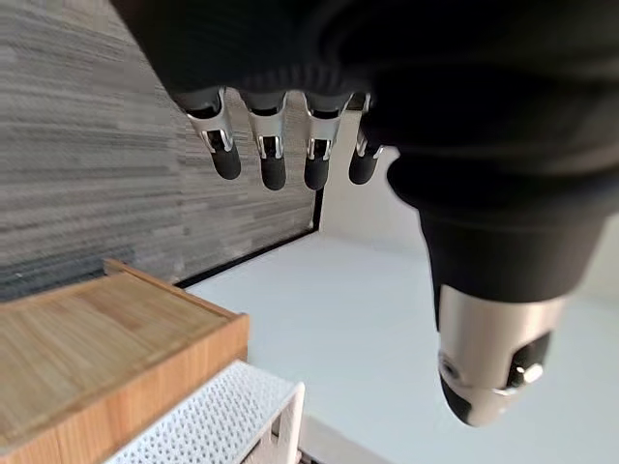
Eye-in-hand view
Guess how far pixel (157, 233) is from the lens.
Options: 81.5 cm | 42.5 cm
81.5 cm
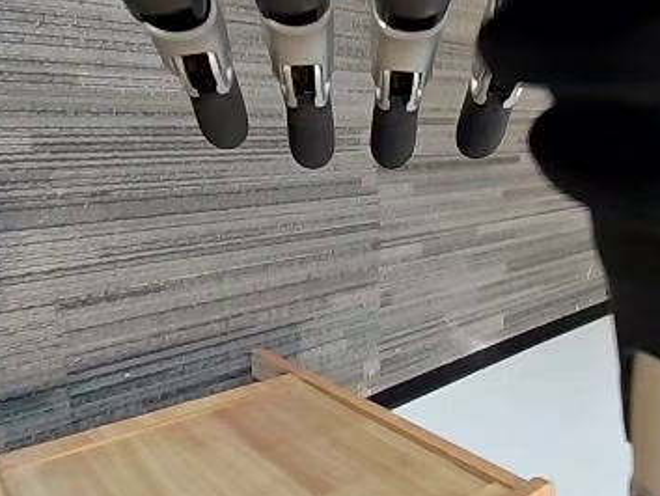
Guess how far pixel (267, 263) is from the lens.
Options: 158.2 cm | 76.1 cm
76.1 cm
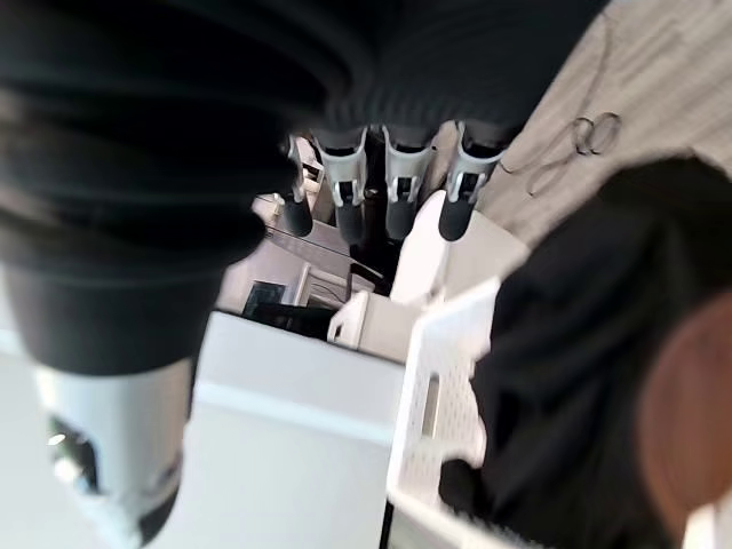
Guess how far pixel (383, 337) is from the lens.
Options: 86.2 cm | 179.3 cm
86.2 cm
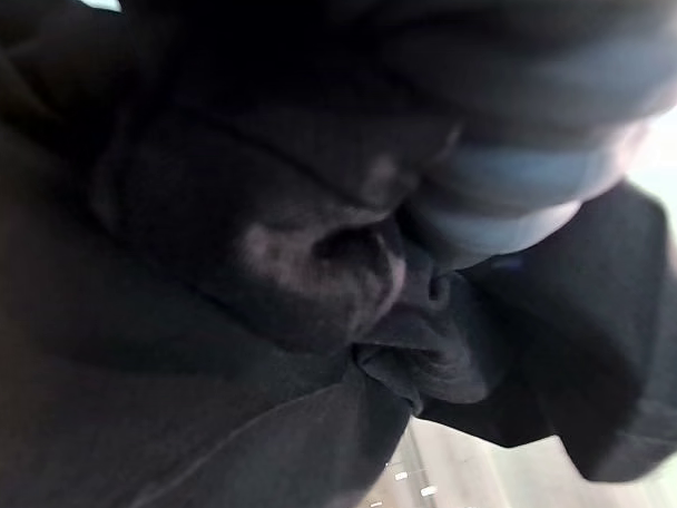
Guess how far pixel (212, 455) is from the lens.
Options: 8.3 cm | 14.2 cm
8.3 cm
